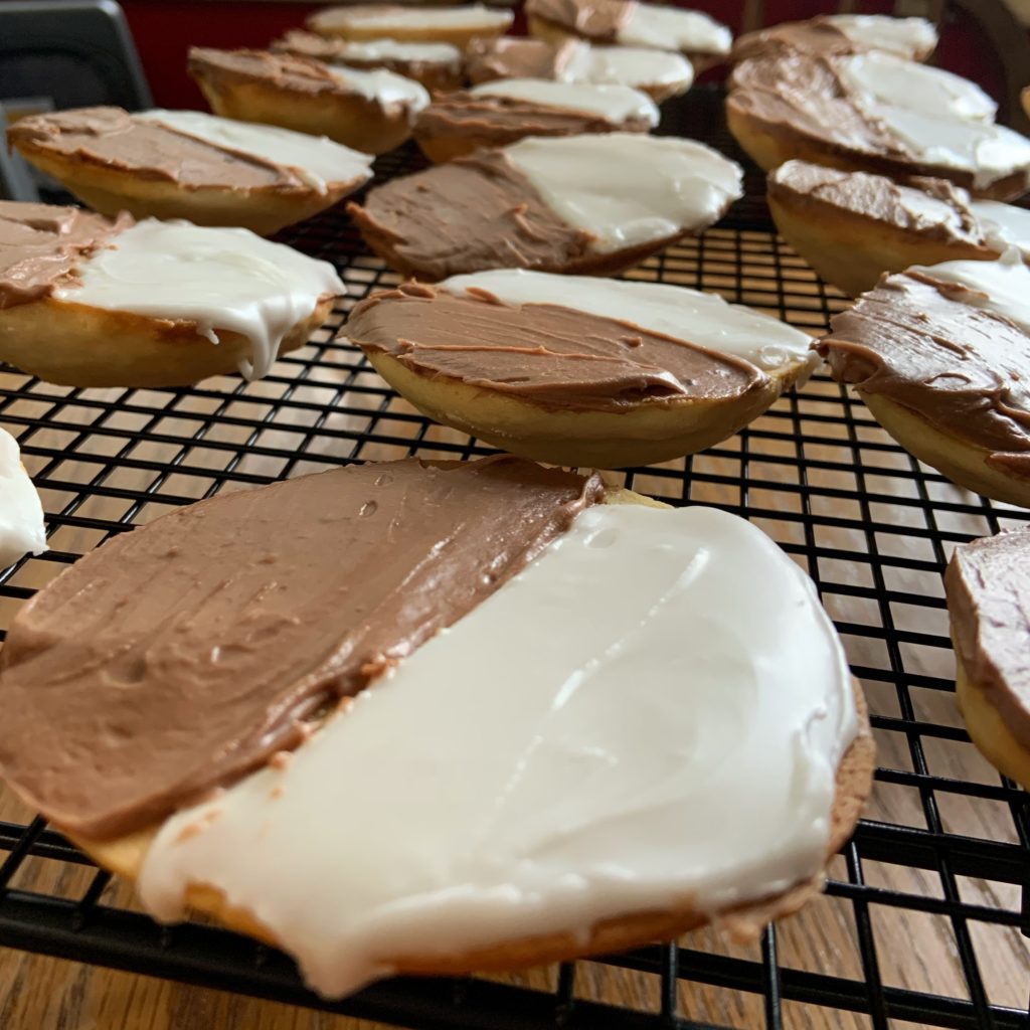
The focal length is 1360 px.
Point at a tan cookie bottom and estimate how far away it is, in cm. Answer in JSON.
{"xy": [608, 928], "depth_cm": 14.3}
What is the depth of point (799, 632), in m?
0.167
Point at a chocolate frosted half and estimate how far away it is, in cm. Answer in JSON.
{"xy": [543, 352], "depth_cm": 21.7}
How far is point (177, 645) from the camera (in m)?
0.166
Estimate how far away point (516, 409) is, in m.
0.212
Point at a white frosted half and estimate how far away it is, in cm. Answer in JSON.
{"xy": [546, 758], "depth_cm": 15.1}
